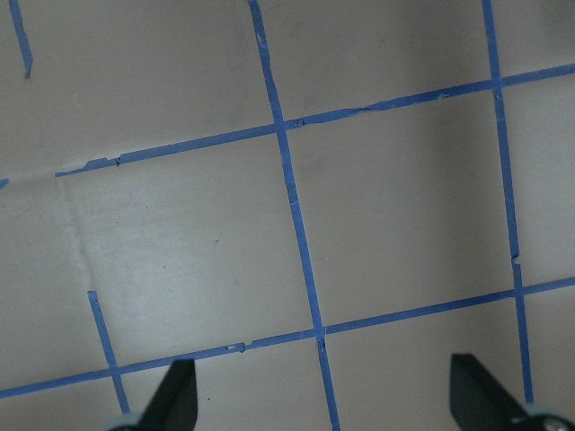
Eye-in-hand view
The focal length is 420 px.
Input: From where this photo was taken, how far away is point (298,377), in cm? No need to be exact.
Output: It's about 50 centimeters away.
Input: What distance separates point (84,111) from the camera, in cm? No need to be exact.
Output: Around 44 centimeters.
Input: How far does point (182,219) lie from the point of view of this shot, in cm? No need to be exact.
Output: I'd estimate 46 centimeters.
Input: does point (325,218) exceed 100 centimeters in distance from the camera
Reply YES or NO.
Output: NO.
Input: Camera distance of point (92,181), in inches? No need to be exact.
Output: Roughly 18 inches from the viewpoint.
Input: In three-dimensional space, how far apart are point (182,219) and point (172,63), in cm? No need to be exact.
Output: 17 centimeters
